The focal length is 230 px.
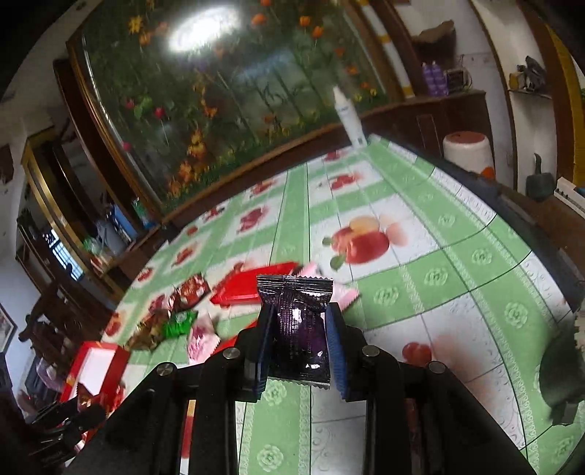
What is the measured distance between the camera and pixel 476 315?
12.5cm

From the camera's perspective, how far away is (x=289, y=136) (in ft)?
3.949

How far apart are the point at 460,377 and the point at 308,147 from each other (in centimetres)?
127.2

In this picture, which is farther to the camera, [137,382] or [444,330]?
[137,382]

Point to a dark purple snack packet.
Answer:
[296, 329]

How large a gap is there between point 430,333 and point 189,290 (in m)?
0.330

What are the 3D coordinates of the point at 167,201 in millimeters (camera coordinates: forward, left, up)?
(1431, 965, 367)

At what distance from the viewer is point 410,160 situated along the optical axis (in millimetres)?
338

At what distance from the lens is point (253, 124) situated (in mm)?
1184

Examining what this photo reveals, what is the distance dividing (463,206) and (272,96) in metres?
1.284

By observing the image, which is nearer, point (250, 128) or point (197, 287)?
point (197, 287)

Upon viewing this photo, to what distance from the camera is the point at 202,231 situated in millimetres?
587

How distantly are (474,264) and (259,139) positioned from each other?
134.6 cm

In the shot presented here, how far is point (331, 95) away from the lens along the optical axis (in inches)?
43.14

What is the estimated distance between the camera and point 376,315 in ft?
0.571

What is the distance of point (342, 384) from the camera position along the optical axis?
6.5 centimetres

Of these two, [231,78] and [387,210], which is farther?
[231,78]

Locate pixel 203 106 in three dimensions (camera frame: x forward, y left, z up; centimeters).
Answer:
(106.0, 57.0, 87.6)
